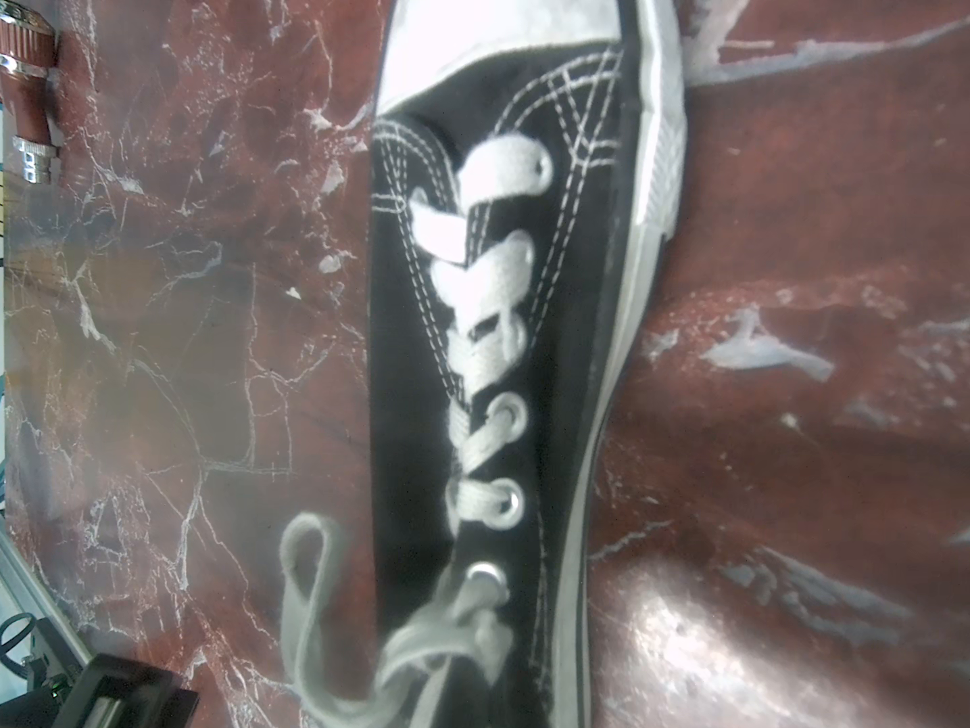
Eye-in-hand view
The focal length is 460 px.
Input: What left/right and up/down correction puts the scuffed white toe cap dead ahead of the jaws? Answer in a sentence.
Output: Shift 1.0 centimetres to the left and 11.0 centimetres up.
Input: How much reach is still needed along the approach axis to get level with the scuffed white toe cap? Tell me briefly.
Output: 6.4 centimetres forward.
